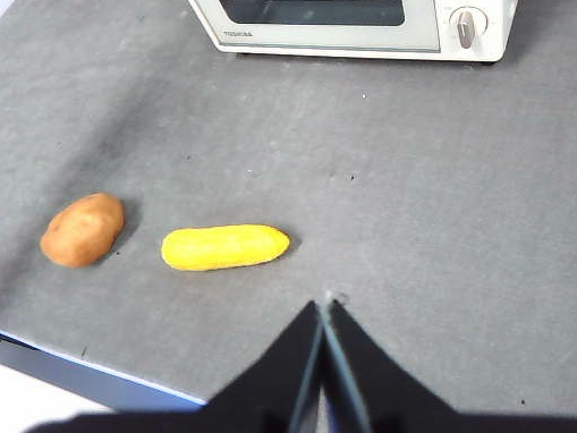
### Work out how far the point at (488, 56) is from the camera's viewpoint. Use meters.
Around 0.519 m.

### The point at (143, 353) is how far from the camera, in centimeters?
Around 52.0 cm.

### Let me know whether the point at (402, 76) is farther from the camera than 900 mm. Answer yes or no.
No.

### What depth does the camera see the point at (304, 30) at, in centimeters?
Around 59.4 cm.

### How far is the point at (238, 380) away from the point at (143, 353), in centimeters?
Around 46.2 cm.

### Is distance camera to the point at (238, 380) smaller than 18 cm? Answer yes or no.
Yes.

